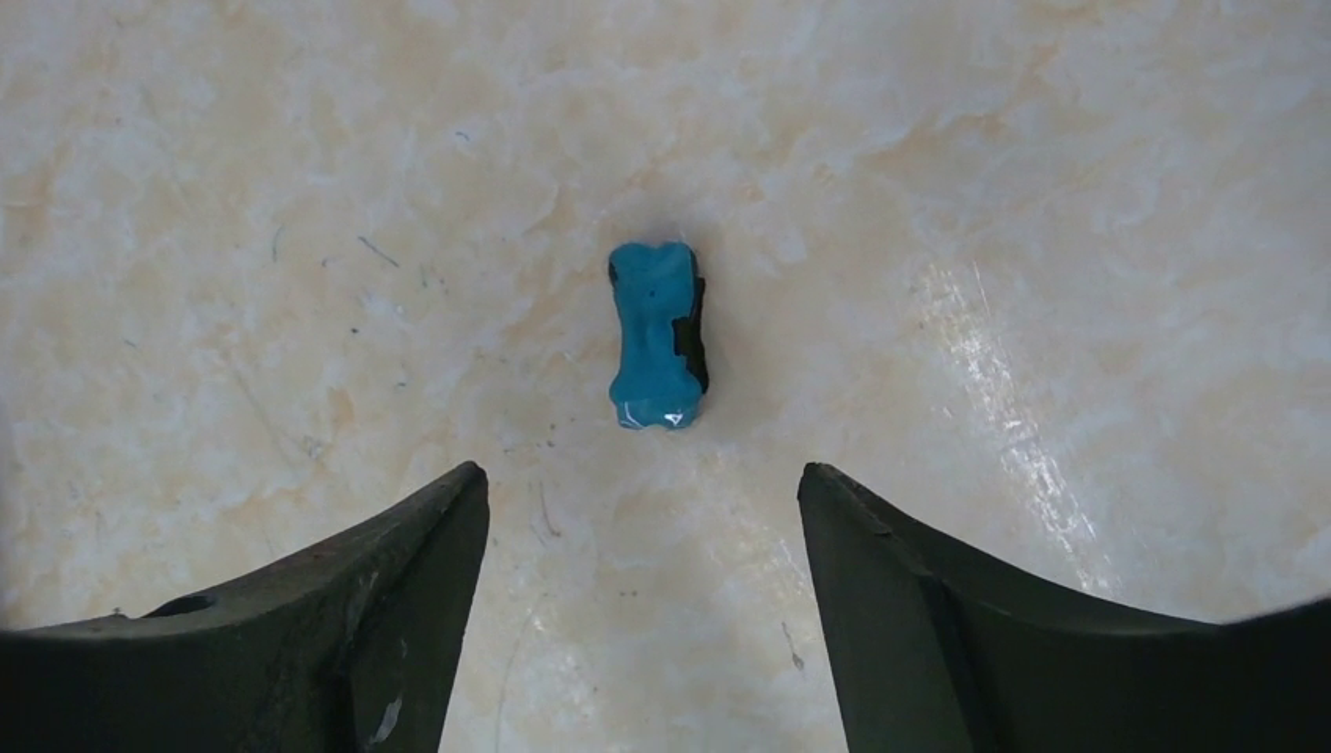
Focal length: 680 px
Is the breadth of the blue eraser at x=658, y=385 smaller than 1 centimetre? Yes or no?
No
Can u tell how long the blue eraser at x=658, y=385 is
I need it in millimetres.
It measures roughly 70 millimetres.
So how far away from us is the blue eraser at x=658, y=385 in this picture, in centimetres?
26.6 centimetres from the camera.
